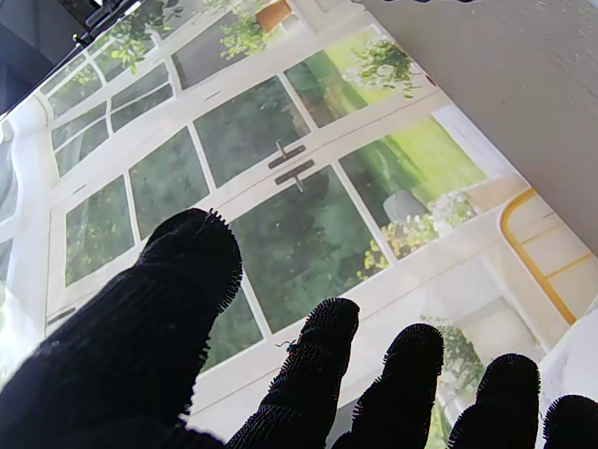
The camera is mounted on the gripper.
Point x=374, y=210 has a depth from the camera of 23.3 inches.
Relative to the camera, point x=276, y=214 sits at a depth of 25.8 inches.
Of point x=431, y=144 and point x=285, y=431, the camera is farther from point x=431, y=144.
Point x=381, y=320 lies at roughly 21.1 inches from the camera.
